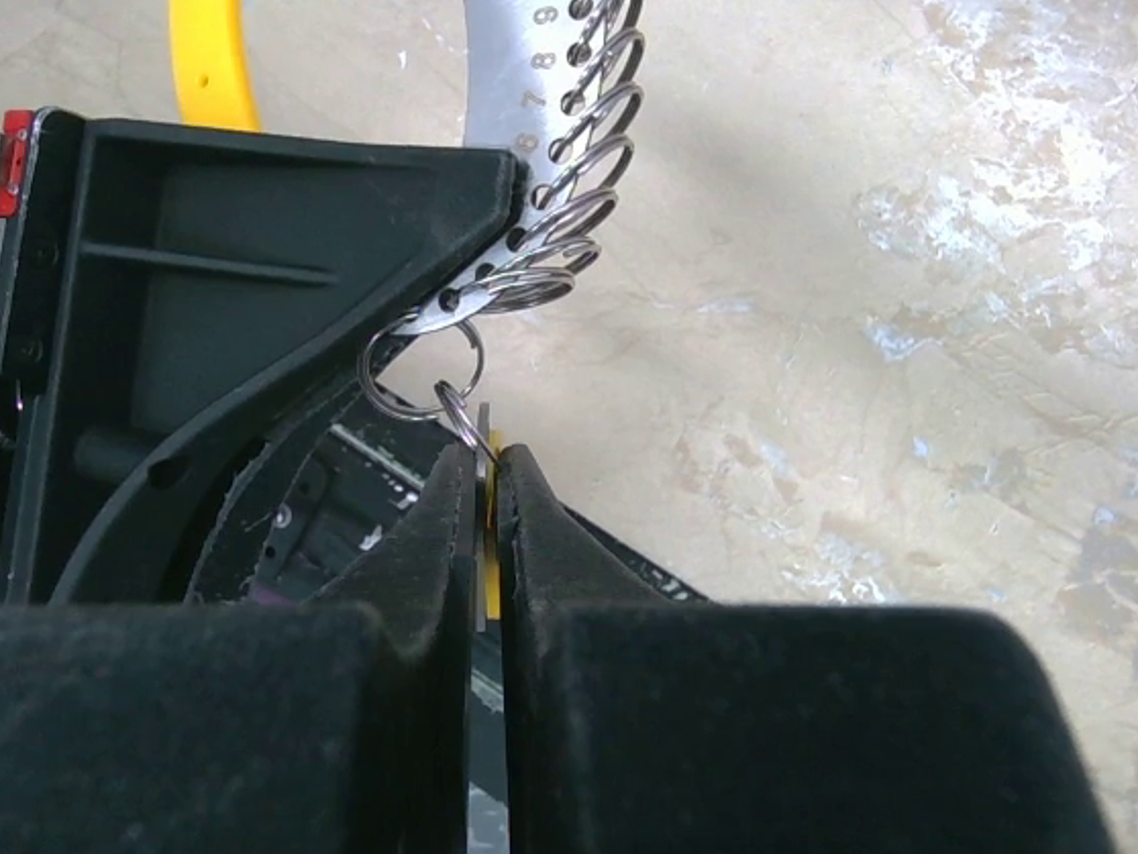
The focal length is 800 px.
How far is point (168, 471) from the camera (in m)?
0.146
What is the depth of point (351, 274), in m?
0.140
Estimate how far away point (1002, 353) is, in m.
0.334
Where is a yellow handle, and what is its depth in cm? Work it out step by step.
Pixel: (209, 56)
Endpoints: (170, 22), (240, 17)
Size in the image = sqrt((240 - 170)^2 + (22 - 17)^2) = 70 px
Physical size: about 1.5 cm
Distance = focal length * physical size / size in the image = 800 * 1.5 / 70 = 17.1 cm
